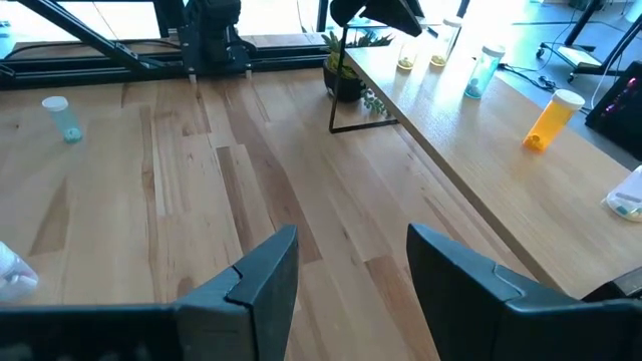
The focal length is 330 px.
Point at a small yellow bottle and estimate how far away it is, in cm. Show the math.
Position in the image: (565, 104)
Edge pixels: (541, 113), (562, 128)
Size in pixels = sqrt((562 - 541)^2 + (128 - 113)^2) = 26 px
Physical size: about 2.4 cm
Distance = focal length * physical size / size in pixels = 330 * 2.4 / 26 = 30.5 cm
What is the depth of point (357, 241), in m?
0.412
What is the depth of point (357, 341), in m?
0.326
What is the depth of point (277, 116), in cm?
57.5
